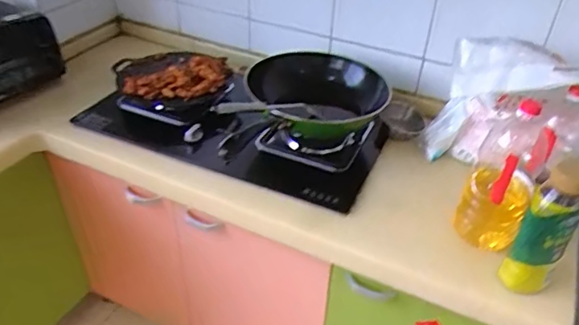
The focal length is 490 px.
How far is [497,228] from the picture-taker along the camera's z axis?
2.994ft

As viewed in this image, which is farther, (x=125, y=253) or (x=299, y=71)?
(x=125, y=253)

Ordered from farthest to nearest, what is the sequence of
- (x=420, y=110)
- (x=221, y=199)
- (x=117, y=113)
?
1. (x=420, y=110)
2. (x=117, y=113)
3. (x=221, y=199)

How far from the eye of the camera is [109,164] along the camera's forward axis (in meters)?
1.145

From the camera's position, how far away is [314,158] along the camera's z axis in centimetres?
114.4

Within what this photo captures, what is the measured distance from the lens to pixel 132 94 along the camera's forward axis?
3.901 ft

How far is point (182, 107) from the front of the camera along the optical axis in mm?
1239

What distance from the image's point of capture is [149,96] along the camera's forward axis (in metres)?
1.186

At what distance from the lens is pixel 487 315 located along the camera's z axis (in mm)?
880

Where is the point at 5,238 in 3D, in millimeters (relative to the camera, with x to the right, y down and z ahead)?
(-755, 202, 1291)

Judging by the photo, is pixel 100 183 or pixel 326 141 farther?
pixel 100 183

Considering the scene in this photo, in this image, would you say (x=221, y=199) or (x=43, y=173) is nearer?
(x=221, y=199)

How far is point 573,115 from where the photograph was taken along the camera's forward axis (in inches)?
36.39

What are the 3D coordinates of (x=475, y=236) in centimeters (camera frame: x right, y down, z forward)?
(36.0, 14.2, 94.0)

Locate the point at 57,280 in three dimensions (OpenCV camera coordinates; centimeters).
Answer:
(-64.1, 32.6, 134.3)

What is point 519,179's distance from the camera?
86.8 centimetres

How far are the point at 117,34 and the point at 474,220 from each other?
4.094 ft

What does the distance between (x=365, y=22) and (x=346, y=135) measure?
32.6 cm

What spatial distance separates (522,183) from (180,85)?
795mm

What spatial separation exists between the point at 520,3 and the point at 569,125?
13.88 inches

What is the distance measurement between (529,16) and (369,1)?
0.368 meters

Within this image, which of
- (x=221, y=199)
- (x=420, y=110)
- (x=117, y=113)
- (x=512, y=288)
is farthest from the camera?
(x=420, y=110)

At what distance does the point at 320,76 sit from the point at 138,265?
2.409ft
